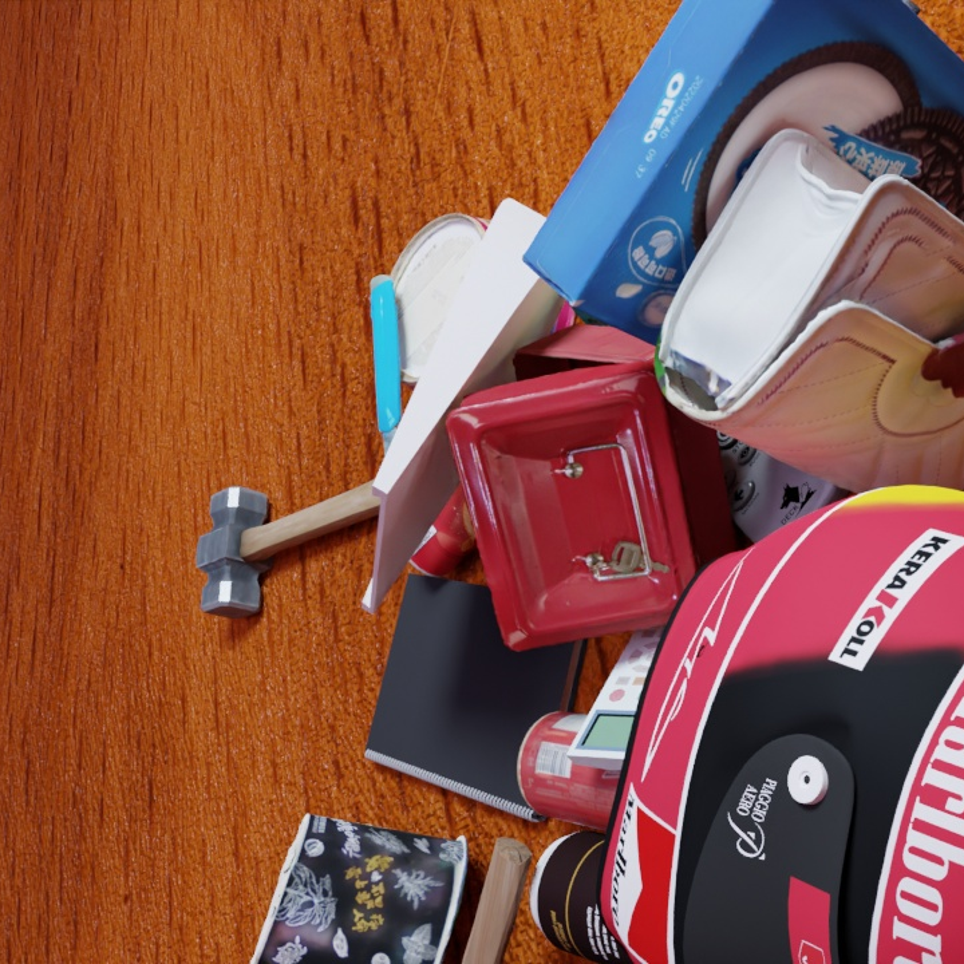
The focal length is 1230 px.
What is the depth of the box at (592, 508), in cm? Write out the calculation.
Endpoints: (553, 335), (635, 631)
True size ≈ 18.7 cm
Size in pixels = sqrt((635 - 553)^2 + (631 - 335)^2) = 307 px
Distance from the camera = focal length * true size / size in pixels = 1230 * 18.7 / 307 = 74.9 cm
